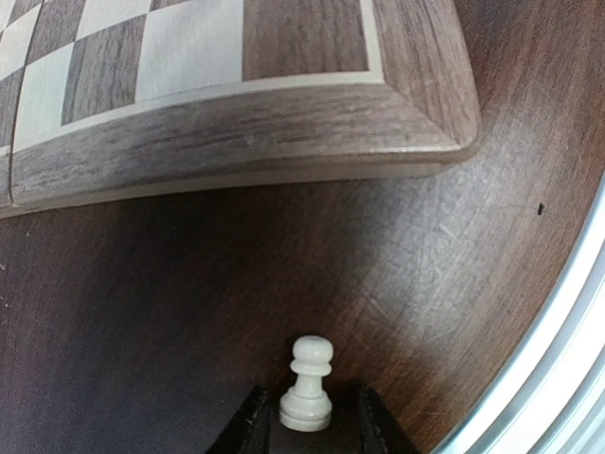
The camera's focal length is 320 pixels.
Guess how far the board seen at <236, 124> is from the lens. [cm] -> 6.9 centimetres, roughly.
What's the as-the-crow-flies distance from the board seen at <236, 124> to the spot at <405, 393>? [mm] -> Just about 94 millimetres.
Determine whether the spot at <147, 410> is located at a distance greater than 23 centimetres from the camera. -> Nope.
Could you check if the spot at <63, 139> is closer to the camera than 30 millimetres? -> Nope.
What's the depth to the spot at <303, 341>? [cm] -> About 8.8 centimetres from the camera.
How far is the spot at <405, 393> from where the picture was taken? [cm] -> The depth is 9.3 centimetres.
